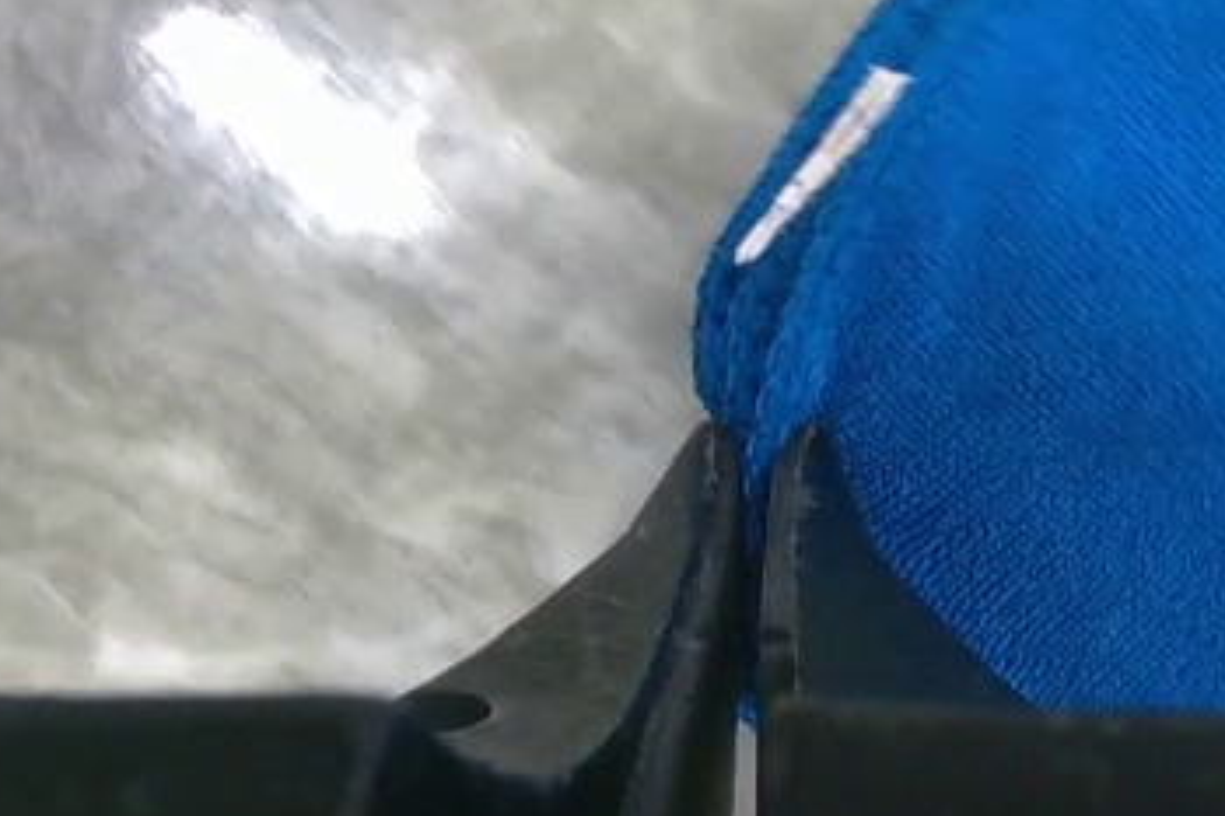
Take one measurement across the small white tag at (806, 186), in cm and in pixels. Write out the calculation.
Real size ≈ 2.4 cm
Opposite edges: (750, 261), (894, 72)
Size in pixels = √((894 − 750)² + (261 − 72)²) = 238 px
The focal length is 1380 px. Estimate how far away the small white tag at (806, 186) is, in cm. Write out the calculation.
Depth = focal length × real size ÷ size in pixels = 1380 × 2.4 ÷ 238 = 13.9 cm
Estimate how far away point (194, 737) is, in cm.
3.4
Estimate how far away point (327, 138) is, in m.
0.144
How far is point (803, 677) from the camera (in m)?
0.081
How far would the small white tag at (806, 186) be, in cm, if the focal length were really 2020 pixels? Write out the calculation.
Depth = focal length × real size ÷ size in pixels = 2020 × 2.4 ÷ 238 = 20.4 cm
